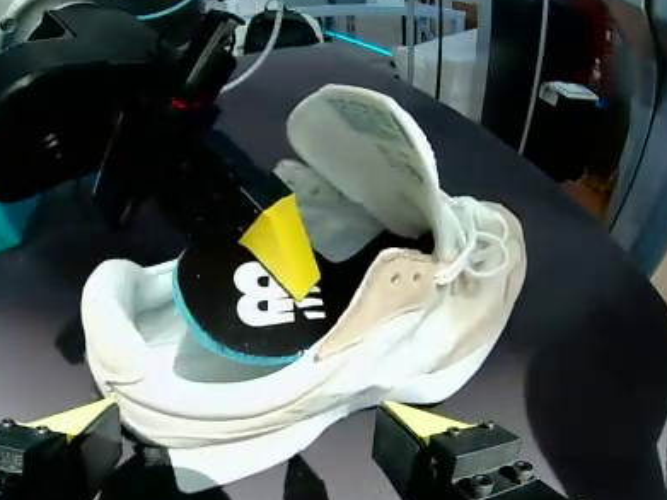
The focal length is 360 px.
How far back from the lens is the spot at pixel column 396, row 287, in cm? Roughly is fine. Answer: 13 cm
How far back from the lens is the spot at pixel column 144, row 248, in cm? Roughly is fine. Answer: 30 cm
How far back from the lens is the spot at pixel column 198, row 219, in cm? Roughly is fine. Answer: 14 cm
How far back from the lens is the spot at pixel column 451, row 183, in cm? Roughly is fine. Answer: 38 cm
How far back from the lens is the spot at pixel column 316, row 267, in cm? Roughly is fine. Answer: 15 cm
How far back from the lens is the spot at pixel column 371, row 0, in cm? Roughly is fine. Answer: 188 cm
